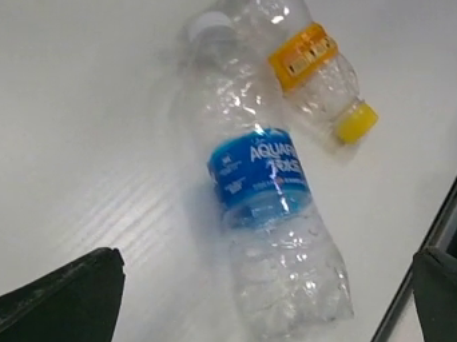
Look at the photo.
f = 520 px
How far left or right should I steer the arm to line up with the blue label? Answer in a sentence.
Relative to the jaws, the side-to-side position of the blue label is 1.3 cm to the left.
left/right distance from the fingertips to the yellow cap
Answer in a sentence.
Measured left/right from the fingertips, the yellow cap sits 5.7 cm to the right.
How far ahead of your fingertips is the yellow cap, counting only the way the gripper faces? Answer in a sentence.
Projected onto the approach axis, the distance from the fingertips to the yellow cap comes to 21.1 cm.
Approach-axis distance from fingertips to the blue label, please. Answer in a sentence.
The forward distance from the fingertips along the gripper's pointing direction to the blue label is 12.6 cm.
